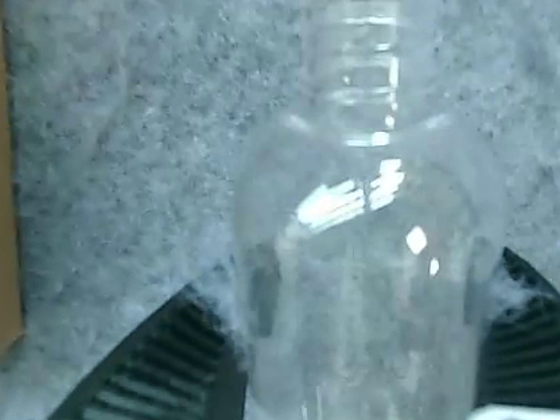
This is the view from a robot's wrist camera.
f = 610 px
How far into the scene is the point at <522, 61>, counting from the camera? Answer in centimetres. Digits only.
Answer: 12.7
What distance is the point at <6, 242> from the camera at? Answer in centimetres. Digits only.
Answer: 15.6
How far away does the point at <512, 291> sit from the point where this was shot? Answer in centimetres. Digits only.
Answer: 10.7
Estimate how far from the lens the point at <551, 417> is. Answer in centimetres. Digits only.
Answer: 7.8
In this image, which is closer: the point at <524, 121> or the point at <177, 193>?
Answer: point at <524, 121>
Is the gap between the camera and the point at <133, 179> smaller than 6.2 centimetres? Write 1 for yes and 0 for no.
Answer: 0
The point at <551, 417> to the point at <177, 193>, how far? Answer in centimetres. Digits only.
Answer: 10.1
